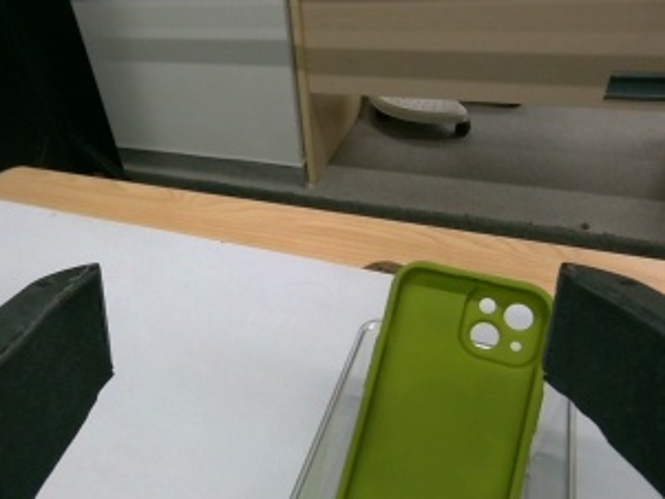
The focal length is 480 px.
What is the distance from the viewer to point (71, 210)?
529 mm

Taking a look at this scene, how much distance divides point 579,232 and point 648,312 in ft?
4.88

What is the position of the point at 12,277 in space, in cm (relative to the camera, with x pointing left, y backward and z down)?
(29.5, -41.2, 2.5)

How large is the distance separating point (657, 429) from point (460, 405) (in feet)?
0.53

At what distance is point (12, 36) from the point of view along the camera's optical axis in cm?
126.3

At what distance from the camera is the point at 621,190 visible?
1561mm

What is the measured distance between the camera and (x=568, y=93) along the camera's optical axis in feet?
4.12

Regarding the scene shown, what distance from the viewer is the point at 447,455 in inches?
8.93

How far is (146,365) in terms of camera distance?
1.078 ft

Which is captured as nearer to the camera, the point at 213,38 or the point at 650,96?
the point at 650,96

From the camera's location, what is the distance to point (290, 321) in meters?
0.36

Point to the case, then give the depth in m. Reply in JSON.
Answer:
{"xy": [451, 416], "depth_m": 0.231}

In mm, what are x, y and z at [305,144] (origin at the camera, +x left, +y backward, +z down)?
(91, -1582, -346)

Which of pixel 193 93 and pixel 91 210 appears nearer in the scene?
pixel 91 210

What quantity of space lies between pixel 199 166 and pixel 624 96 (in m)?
1.31

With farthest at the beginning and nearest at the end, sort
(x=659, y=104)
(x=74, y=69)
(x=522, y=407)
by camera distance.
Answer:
(x=74, y=69), (x=659, y=104), (x=522, y=407)

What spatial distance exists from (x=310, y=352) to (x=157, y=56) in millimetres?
1490

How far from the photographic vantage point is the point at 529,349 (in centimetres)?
23.3
